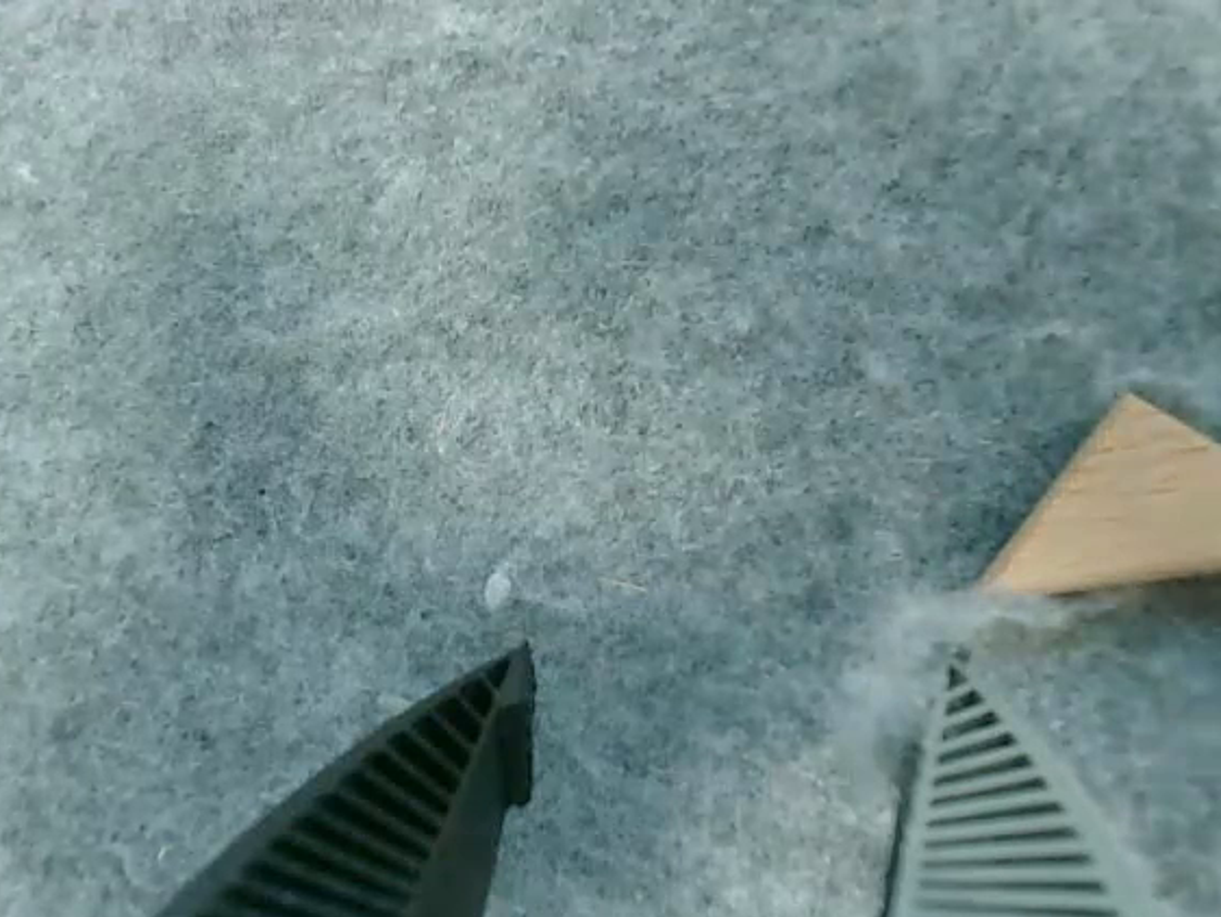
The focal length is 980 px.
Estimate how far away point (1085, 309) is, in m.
0.14
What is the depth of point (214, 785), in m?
0.16
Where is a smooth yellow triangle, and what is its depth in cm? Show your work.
Pixel: (1152, 500)
Edge pixels: (1118, 403), (1118, 585)
Size in the image = 585 − 403 = 182 px
Physical size ≈ 2.4 cm
Depth = focal length × physical size / size in the image = 980 × 2.4 / 182 = 12.9 cm
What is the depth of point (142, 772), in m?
0.16
